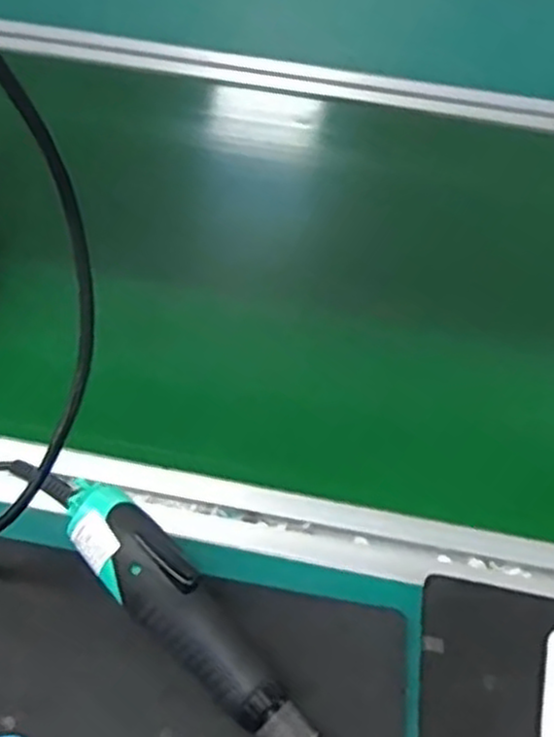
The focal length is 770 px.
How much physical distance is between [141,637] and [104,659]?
0.022 metres

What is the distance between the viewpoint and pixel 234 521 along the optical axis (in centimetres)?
47.4

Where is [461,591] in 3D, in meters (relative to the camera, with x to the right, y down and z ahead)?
(0.104, 0.127, 0.451)

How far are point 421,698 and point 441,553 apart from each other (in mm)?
93

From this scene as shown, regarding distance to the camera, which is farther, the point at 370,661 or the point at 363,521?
the point at 363,521

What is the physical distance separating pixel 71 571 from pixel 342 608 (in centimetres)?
15.4

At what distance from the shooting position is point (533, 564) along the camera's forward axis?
0.484 meters

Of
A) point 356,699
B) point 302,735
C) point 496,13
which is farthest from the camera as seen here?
point 496,13

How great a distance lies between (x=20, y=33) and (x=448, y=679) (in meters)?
0.620

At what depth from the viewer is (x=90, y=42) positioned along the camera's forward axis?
28.25 inches

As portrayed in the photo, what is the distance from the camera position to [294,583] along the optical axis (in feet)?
1.460

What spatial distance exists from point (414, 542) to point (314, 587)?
74 millimetres

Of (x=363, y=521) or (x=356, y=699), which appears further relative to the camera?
(x=363, y=521)

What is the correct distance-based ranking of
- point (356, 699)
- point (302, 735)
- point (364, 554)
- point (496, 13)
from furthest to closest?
point (496, 13)
point (364, 554)
point (356, 699)
point (302, 735)

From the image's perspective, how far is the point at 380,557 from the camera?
475 millimetres

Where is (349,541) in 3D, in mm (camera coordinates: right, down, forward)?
(43, 106, 478)

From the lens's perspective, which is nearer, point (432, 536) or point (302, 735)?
point (302, 735)

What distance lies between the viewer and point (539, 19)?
3.891 feet

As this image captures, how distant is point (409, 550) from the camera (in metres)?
0.479

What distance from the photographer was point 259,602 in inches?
17.07

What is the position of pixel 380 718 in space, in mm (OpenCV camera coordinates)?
(53, 181, 408)

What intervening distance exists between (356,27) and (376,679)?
3.544 feet

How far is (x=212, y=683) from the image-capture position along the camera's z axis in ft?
1.253
